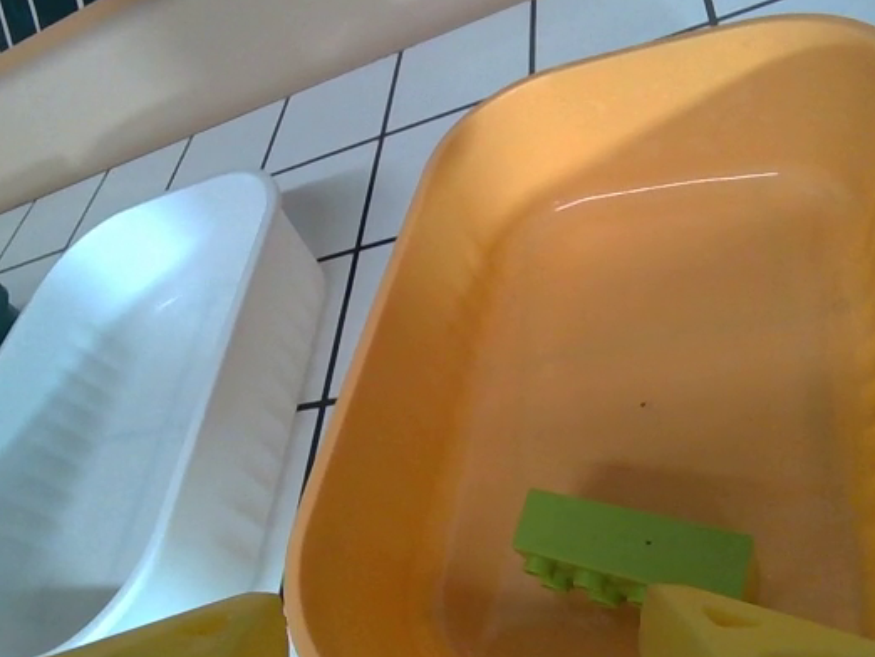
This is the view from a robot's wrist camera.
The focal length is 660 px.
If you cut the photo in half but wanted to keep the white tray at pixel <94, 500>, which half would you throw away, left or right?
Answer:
right
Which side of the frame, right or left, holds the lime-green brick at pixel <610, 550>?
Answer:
right
